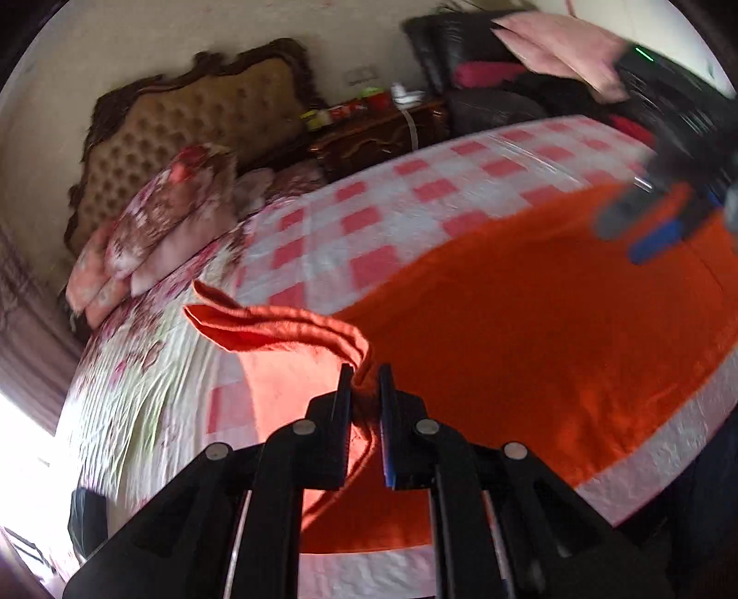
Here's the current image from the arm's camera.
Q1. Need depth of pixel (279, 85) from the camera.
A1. about 103.1 centimeters

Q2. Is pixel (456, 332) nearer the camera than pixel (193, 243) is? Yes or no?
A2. yes

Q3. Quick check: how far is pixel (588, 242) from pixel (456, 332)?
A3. about 16.4 centimeters

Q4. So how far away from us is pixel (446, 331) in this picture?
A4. about 21.4 centimeters

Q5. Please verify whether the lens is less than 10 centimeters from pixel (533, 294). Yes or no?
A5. no

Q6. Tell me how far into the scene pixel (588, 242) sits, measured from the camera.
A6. about 20.6 centimeters

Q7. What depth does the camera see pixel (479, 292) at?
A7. about 22.3 centimeters

